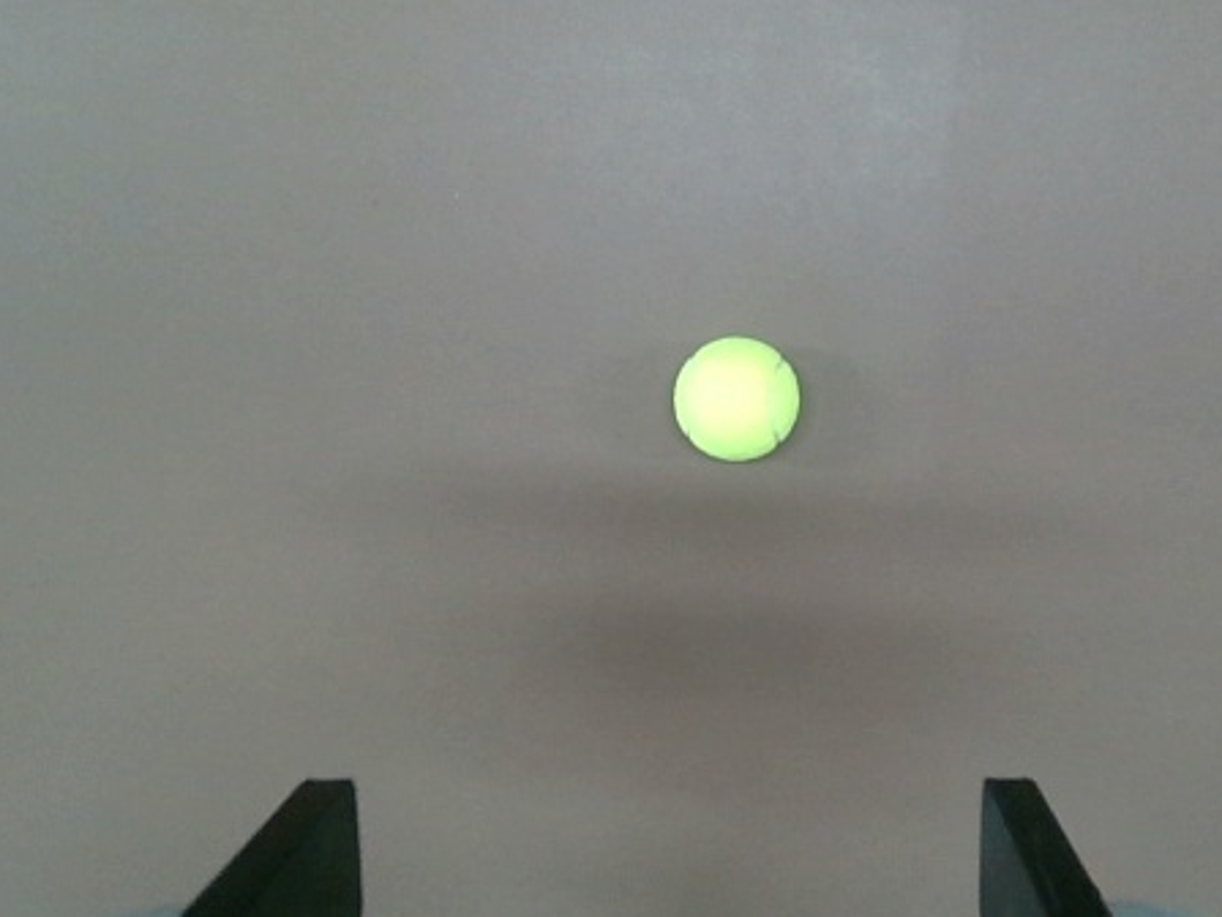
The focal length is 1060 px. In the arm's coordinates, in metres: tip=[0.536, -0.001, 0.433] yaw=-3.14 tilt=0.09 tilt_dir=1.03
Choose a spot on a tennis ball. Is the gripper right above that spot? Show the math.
Tennis ball: pixel (735, 386)
Where the gripper would land: (755, 393)
Gap right in the picture: about -0.011 m
Gap up in the picture: about 0.004 m
Picture right, in the arm's axes = (cos(yaw), sin(yaw)) = (cos(-3.14), sin(-3.14)) = (-1.000, -0.002)
Picture up, in the arm's axes = (-sin(yaw), cos(yaw)) = (0.002, -1.000)
Move = gap right * picture right + gap up * picture up = -0.011 * (-1.000, -0.002) + 0.004 * (0.002, -1.000) = (0.011, -0.004) m
Target = tip + move = (0.536, -0.001) + (0.011, -0.004) = (0.547, -0.005) m
Distance to move = sqrt(0.011^2 + (-0.004)^2) = 0.012 m
Lined up (within 0.02 m)? 0.012 < 0.02, so yes
